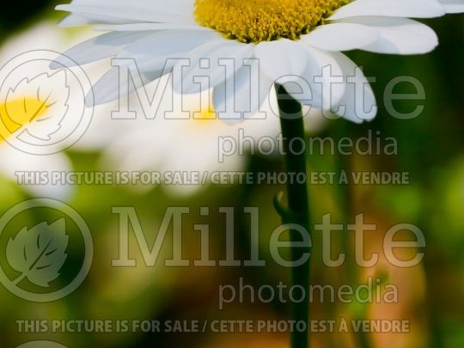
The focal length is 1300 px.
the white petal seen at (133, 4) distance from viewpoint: 19.7 centimetres
